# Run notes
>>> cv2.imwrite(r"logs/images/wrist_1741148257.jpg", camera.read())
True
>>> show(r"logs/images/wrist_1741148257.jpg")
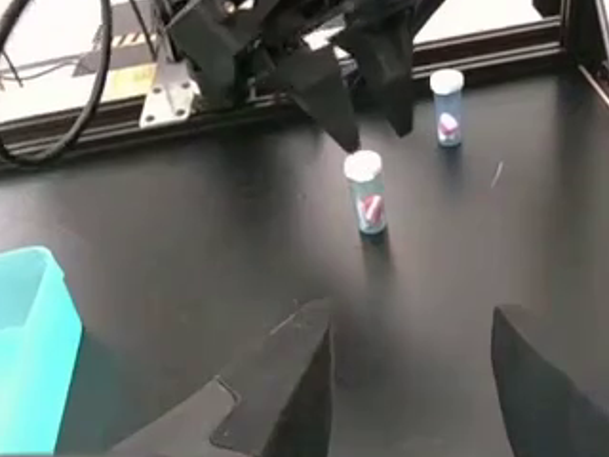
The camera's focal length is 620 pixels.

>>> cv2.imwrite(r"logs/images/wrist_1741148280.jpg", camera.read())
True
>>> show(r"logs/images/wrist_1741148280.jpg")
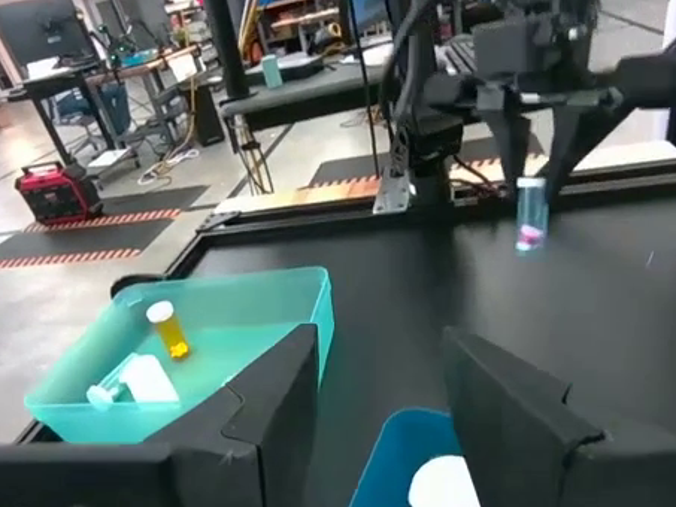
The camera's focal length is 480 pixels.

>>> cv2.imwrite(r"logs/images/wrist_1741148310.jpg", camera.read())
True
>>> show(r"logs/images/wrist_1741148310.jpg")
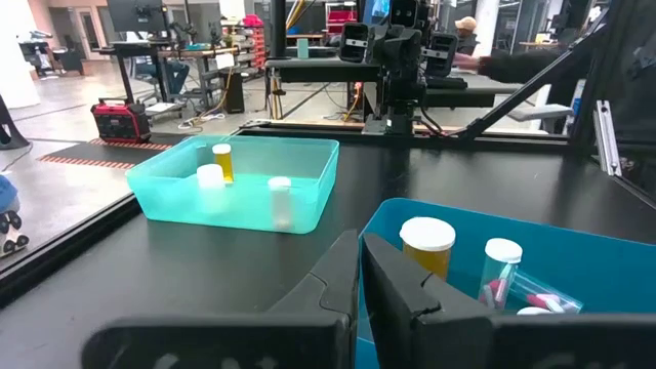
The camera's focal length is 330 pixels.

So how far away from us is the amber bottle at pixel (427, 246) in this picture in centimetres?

approx. 27.1 centimetres

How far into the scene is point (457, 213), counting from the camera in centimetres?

approx. 34.0 centimetres

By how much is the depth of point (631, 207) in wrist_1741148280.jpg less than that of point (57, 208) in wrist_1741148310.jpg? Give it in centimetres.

140.9 centimetres

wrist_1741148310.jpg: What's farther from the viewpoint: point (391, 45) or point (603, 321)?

point (391, 45)

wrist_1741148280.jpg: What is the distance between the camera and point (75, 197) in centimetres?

approx. 338.6 centimetres

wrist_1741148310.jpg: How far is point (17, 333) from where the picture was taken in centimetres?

approx. 30.0 centimetres

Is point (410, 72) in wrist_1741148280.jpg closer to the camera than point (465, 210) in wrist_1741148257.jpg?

no

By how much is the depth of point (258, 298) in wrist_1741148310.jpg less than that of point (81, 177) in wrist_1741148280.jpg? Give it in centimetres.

306.9 centimetres

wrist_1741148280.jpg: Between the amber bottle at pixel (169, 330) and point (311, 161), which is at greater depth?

point (311, 161)

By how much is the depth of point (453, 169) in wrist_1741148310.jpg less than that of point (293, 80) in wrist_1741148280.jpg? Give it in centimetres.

45.1 centimetres

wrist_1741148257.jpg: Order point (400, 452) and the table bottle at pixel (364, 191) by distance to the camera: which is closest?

point (400, 452)

